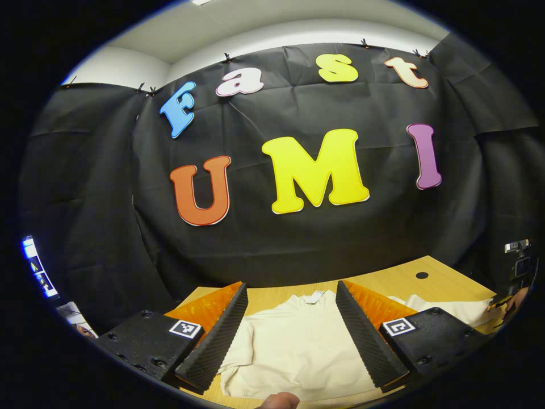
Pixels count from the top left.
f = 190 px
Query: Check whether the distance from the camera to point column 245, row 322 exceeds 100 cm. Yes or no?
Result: No
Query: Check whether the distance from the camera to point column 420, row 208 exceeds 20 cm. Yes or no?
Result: Yes
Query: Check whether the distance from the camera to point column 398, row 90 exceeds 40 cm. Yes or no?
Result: Yes
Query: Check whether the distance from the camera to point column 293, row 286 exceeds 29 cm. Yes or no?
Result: Yes
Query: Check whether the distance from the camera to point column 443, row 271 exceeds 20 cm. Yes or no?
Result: Yes
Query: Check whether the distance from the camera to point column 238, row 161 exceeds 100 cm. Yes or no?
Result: No
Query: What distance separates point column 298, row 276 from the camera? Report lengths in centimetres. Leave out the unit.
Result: 65.9
